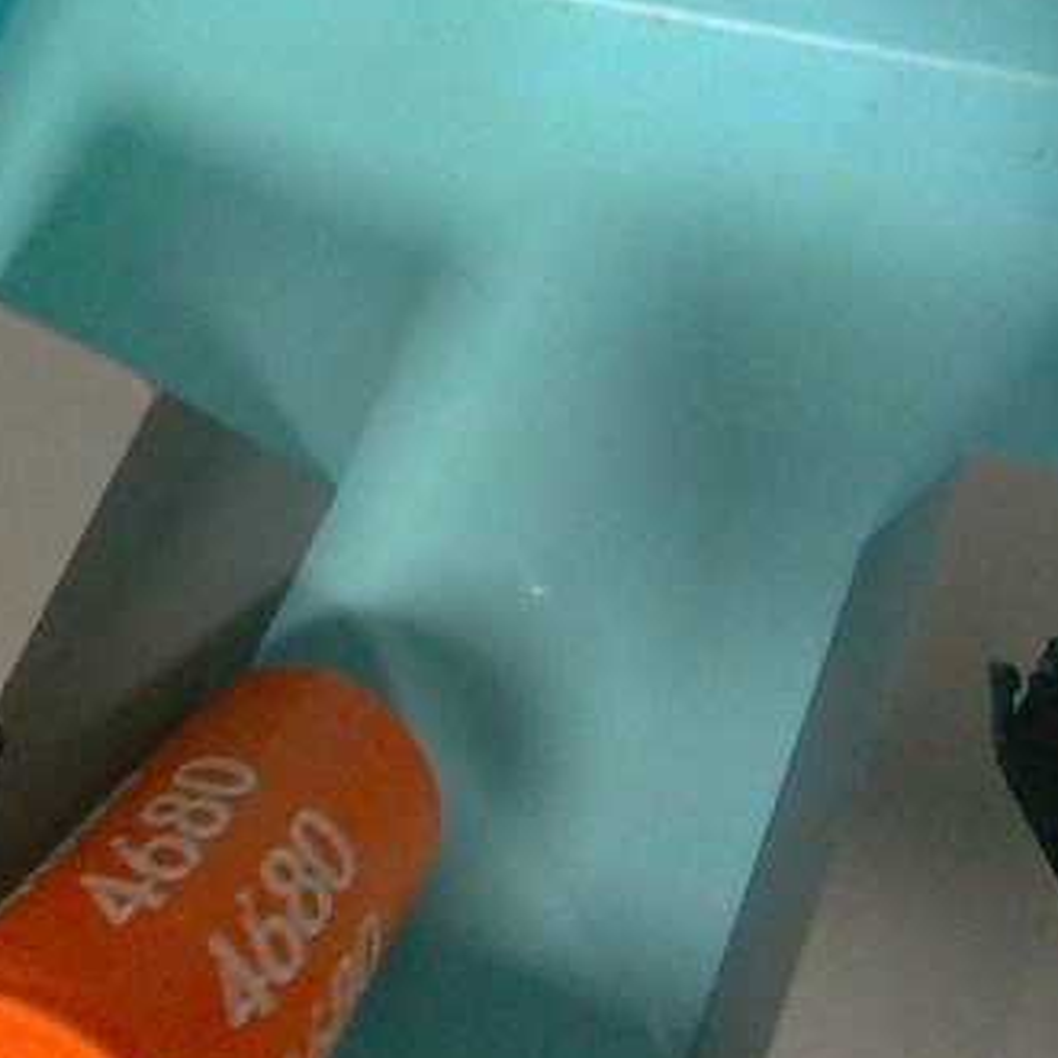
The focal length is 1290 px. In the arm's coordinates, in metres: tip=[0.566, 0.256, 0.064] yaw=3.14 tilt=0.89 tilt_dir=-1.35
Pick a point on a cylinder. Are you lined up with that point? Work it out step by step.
Cylinder: at (155, 998)
Spot straight below the gripper: (573, 769)
Gap right in the picture ≈ -0.043 m
Gap up in the picture ≈ -0.029 m
Picture right, in the arm's axes = (cos(yaw), sin(yaw)) = (cos(3.14), sin(3.14)) = (-1.000, 0.002)
Picture up, in the arm's axes = (-sin(yaw), cos(yaw)) = (-0.002, -1.000)
Move = gap right × picture right + gap up × picture up = -0.043 × (-1.000, 0.002) + (-0.029) × (-0.002, -1.000) = (0.043, 0.029) m
Target = tip + move = (0.566, 0.256) + (0.043, 0.029) = (0.609, 0.285) m
Distance to move = √(0.043² + 0.029²) = 0.052 m
Lined up (within 0.02 m)? 0.052 ≥ 0.02, so no
